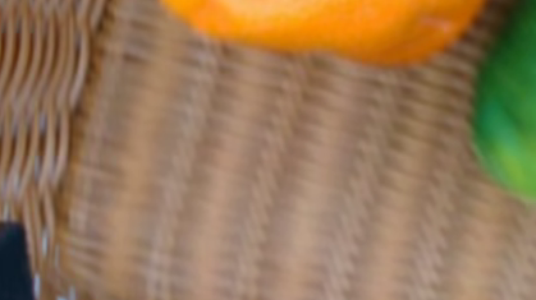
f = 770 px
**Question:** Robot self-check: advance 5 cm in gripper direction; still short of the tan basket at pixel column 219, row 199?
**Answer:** Yep.

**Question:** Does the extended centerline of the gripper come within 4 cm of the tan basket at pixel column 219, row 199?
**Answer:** Nope.

